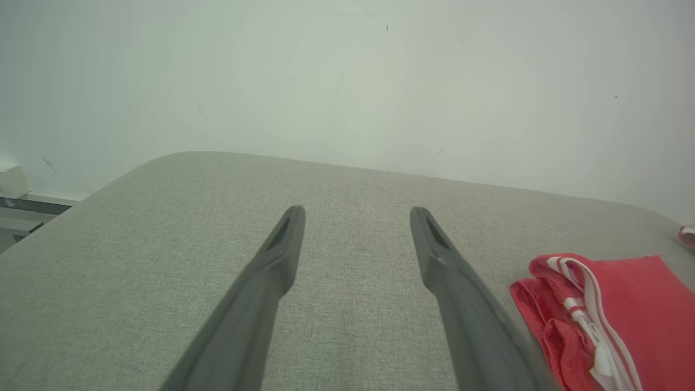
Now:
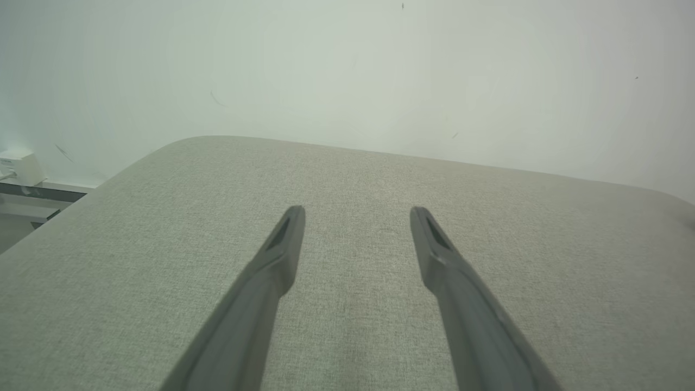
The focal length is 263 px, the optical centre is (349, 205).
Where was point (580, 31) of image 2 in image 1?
[558, 52]
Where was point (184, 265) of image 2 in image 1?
[153, 287]
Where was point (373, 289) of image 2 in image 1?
[343, 311]
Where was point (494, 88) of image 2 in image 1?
[477, 106]
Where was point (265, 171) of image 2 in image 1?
[245, 189]
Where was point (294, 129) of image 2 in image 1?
[281, 144]
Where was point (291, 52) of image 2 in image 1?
[278, 70]
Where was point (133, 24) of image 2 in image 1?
[122, 41]
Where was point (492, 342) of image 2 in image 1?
on the gripper
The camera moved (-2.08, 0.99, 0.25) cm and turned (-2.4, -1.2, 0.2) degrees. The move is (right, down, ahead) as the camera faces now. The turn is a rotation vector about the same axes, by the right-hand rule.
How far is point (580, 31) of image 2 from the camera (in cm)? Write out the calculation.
Match in image 1: (558, 52)
Lens distortion: too large to triangulate
Depth by eye ~ 52.7 cm
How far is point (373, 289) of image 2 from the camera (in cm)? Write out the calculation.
Match in image 1: (343, 311)
Lens distortion: small
Corrected for the turn = (343, 311) rotated by (2.4, 1.2, -0.2) degrees = (349, 298)
Shift in x = 349 - 373 = -24 px
Pixels from centre = 349 - 349 = 0 px
Depth = (focal length * move right - pixels from centre * move ahead) / shift = (263 * (-2.08) - 0 * 0.25) / (-24) = (-547.04 - 0) / (-24) = -547.04 / (-24) = 22.8 cm
